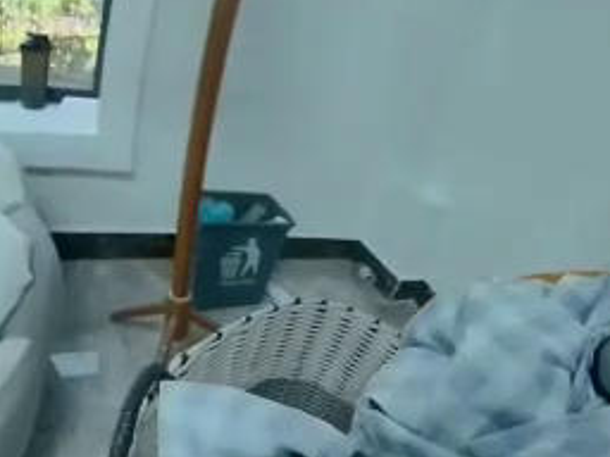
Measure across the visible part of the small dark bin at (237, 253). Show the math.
Actual span ≈ 30.3 cm
Edge pixels: (235, 306), (251, 193)
Span in pixels = sqrt((251 - 235)^2 + (306 - 193)^2) = 114 px
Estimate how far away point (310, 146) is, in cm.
102.8
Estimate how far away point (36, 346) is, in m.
0.44
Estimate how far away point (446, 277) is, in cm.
114.0
